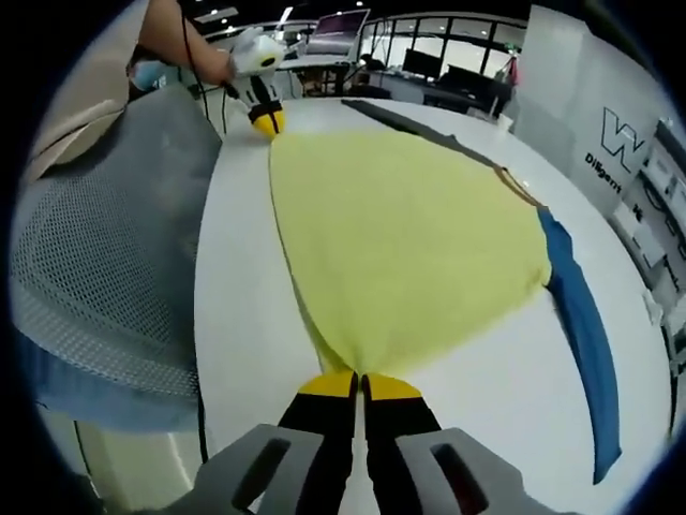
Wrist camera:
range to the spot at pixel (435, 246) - 8 inches
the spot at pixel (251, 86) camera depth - 10 inches
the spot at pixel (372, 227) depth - 8 inches
